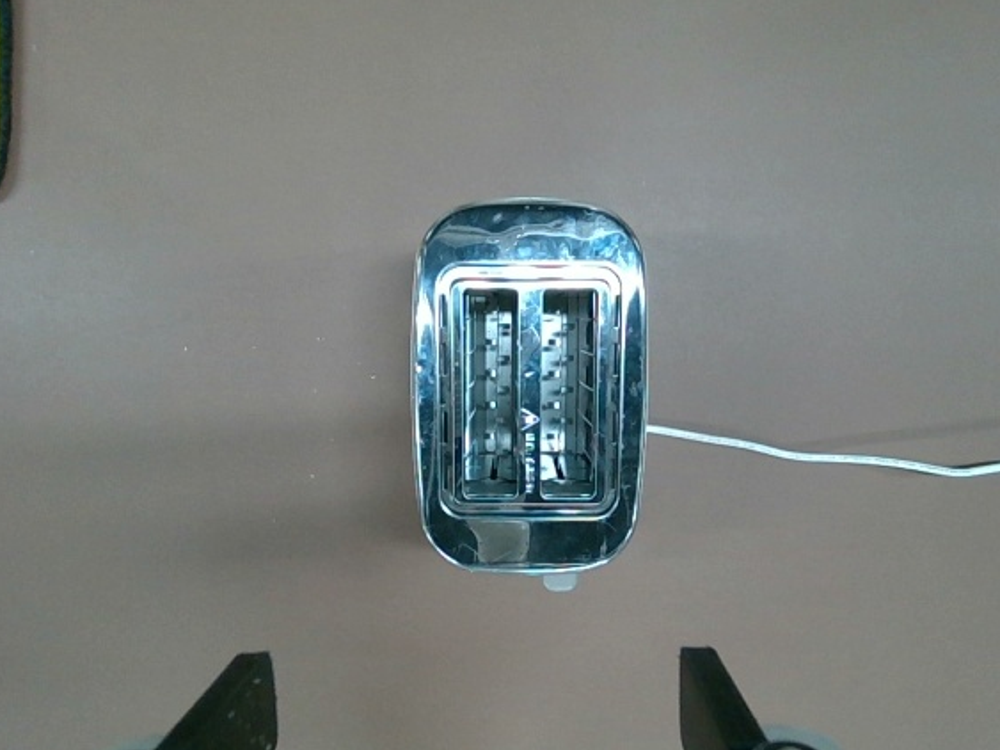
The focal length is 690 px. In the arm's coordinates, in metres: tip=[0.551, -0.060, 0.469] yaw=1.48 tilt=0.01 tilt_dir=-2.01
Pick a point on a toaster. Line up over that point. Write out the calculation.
Toaster: pixel (528, 409)
Going straight down, the gripper lands at: (508, 438)
Offset right in the picture ≈ 0.015 m
Offset up in the picture ≈ 0.027 m
Picture right, in the arm's axes = (cos(yaw), sin(yaw)) = (cos(1.48), sin(1.48)) = (0.091, 0.996)
Picture up, in the arm's axes = (-sin(yaw), cos(yaw)) = (-0.996, 0.091)
Move = offset right × picture right + offset up × picture up = 0.015 × (0.091, 0.996) + 0.027 × (-0.996, 0.091) = (-0.026, 0.017) m
New position = tip + move = (0.551, -0.060) + (-0.026, 0.017) = (0.525, -0.043) m
Distance to move = √((-0.026)² + 0.017²) = 0.031 m
Lined up already (within 0.02 m)? 0.031 ≥ 0.02, so no
